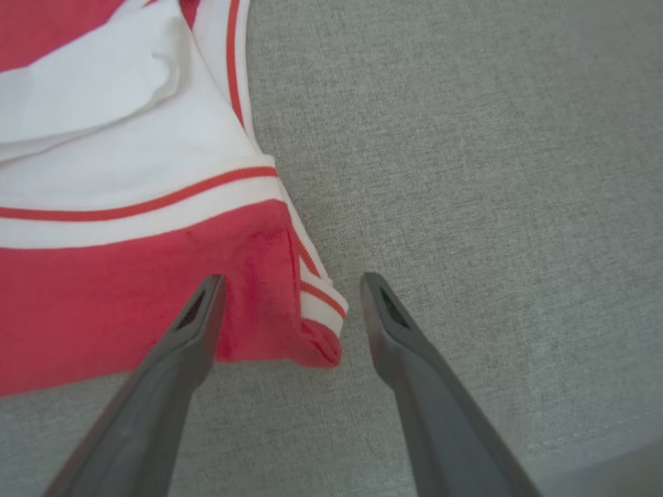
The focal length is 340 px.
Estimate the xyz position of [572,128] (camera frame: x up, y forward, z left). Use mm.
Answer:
(48, 144, -97)

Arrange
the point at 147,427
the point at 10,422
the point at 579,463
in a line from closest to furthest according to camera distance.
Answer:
the point at 147,427
the point at 10,422
the point at 579,463

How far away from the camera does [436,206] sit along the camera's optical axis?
129 mm

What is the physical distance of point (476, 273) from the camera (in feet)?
0.405

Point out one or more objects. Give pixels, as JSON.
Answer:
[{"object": "garment", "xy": [34, 310]}]

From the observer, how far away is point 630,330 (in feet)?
0.411

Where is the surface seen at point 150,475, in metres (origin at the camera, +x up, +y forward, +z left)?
(-0.042, 0.056, 0.033)

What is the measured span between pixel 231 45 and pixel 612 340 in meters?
0.183

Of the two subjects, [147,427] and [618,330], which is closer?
[147,427]

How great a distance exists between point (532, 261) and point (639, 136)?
0.252 ft

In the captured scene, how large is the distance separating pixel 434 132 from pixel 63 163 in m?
0.140

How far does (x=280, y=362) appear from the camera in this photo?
0.380 ft

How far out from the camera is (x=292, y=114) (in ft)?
0.439

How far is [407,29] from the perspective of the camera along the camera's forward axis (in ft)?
0.496

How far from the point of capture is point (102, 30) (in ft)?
0.411

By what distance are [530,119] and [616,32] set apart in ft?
0.244

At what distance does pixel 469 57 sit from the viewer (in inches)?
5.89

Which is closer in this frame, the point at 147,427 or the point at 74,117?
the point at 147,427
